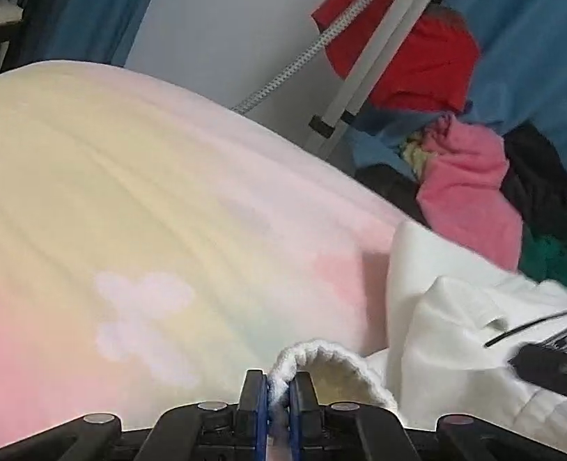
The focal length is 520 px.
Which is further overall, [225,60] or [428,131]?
[225,60]

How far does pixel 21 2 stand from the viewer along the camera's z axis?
144.2 cm

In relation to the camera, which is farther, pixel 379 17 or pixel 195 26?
pixel 195 26

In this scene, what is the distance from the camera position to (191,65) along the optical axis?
5.538ft

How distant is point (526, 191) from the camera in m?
1.325

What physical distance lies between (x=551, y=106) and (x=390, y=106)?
2.001 ft

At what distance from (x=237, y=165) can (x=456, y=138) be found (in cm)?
102.9

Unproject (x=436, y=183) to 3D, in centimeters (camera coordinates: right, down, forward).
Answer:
(38.3, -12.0, 127.8)

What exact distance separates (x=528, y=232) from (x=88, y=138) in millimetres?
1160

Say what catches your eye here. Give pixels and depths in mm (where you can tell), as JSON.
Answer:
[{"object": "garment", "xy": [476, 352]}, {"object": "tripod", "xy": [402, 8], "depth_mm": 984}]

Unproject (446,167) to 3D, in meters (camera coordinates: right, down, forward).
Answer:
(0.417, -0.164, 1.301)

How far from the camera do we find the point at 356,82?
3.521 feet

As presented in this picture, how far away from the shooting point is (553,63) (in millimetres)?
1416

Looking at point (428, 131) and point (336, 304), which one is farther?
point (428, 131)

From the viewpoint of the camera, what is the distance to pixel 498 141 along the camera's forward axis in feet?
4.663

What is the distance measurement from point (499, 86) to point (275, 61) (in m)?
0.709

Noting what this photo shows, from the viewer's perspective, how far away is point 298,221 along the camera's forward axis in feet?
1.479

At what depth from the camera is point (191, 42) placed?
5.429 ft
